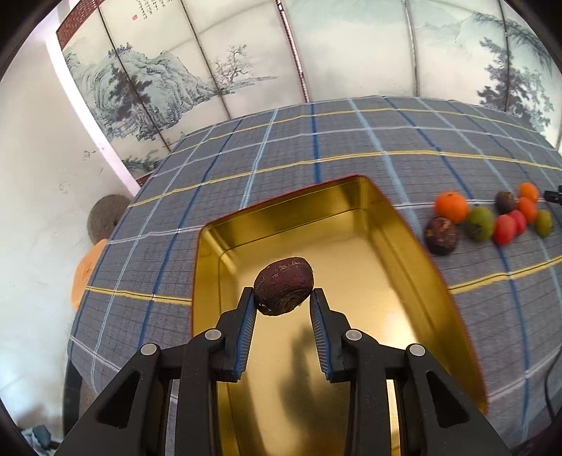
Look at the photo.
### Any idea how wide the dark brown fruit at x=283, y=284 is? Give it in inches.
Close to 1.3 inches.

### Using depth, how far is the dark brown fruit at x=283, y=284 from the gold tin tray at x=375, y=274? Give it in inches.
About 4.3 inches.

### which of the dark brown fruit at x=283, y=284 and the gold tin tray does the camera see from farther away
the gold tin tray

